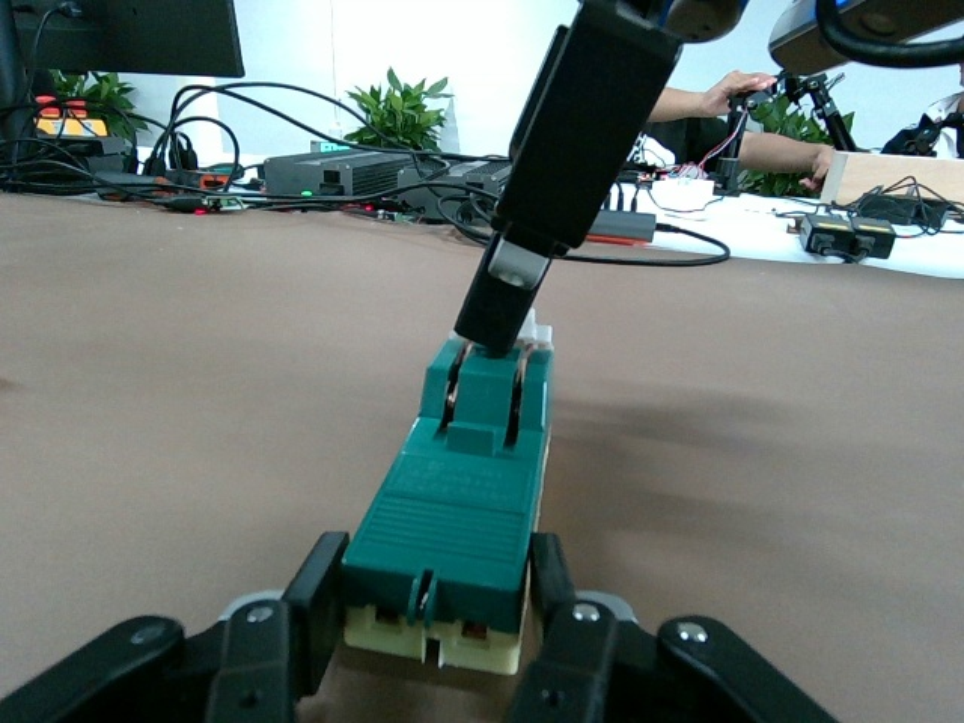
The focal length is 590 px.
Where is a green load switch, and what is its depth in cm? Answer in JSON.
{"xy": [452, 526], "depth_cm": 15.1}
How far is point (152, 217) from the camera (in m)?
0.618
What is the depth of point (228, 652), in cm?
10.2
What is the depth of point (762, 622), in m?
0.166
